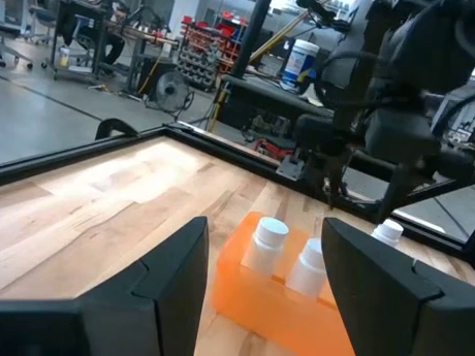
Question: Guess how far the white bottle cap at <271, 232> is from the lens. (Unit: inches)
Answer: 15.2 in or so.

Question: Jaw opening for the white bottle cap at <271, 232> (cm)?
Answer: The white bottle cap at <271, 232>: about 3.5 cm.

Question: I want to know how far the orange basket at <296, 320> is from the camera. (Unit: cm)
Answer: About 30.6 cm from the camera.

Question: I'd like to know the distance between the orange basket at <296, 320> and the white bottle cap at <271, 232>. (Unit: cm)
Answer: 10.6 cm or so.

